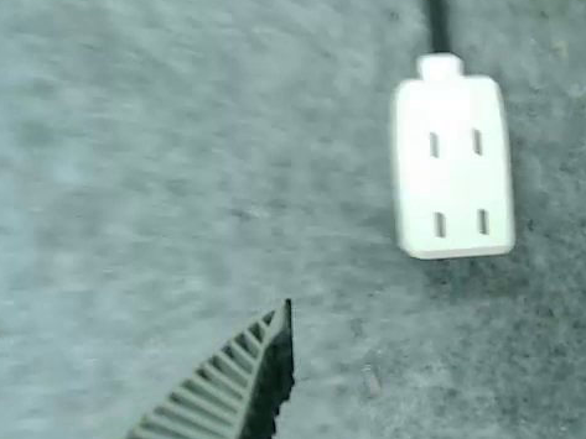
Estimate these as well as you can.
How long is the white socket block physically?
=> 5.8 cm.
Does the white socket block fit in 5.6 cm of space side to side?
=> Yes.
